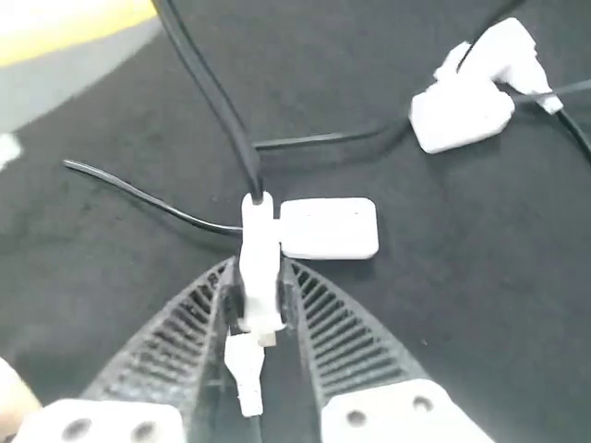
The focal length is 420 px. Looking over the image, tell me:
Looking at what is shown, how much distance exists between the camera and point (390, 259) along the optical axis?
22.9 cm

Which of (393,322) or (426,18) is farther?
(426,18)

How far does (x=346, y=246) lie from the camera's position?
21.3cm

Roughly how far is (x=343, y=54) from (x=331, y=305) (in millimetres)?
219

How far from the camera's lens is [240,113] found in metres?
0.267

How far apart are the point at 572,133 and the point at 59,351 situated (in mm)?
314

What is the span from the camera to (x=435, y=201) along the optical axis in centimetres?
24.0

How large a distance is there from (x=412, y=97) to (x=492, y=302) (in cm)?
13.2

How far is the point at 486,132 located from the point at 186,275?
0.189 m

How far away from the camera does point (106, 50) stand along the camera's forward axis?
287 mm

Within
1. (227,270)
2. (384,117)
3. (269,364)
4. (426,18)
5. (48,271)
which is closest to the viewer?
(227,270)

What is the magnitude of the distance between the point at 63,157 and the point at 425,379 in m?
0.252

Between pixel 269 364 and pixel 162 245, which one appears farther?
pixel 162 245

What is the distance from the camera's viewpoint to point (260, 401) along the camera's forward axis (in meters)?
0.205

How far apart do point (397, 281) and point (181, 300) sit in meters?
0.146

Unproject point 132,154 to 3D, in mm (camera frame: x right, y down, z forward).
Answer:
(-97, -38, 258)

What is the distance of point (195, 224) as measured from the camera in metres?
0.239

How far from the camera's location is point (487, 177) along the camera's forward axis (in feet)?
0.802

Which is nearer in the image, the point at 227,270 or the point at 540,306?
the point at 227,270

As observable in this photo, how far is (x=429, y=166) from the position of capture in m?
0.249

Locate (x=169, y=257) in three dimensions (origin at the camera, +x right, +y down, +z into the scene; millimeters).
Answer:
(-67, 23, 234)

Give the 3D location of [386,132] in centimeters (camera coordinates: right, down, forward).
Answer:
(5.9, -5.2, 25.9)

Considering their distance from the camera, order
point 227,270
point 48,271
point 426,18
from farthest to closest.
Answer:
point 426,18, point 48,271, point 227,270
